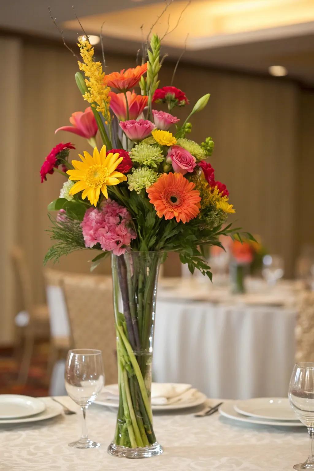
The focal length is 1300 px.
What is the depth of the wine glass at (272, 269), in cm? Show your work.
Opposite edges: (272, 255), (272, 284)
True span ≈ 16.0 cm
Span in pixels = 284 − 255 = 29 px
Depth = focal length × true span / span in pixels = 1300 × 16.0 / 29 = 717.2 cm
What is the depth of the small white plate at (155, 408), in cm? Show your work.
Opposite edges: (93, 402), (205, 402)
True span ≈ 28.4 cm
Span in pixels = 205 − 93 = 112 px
Depth = focal length × true span / span in pixels = 1300 × 28.4 / 112 = 329.6 cm
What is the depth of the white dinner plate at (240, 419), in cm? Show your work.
Opposite edges: (222, 404), (302, 427)
True span ≈ 20.5 cm
Span in pixels = √((302 − 222)² + (427 − 404)²) = 83 px
Depth = focal length × true span / span in pixels = 1300 × 20.5 / 83 = 321.1 cm
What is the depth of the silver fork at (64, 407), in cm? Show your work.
Opposite edges: (51, 398), (75, 414)
True span ≈ 7.4 cm
Span in pixels = √((75 − 51)² + (414 − 398)²) = 29 px
Depth = focal length × true span / span in pixels = 1300 × 7.4 / 29 = 331.7 cm
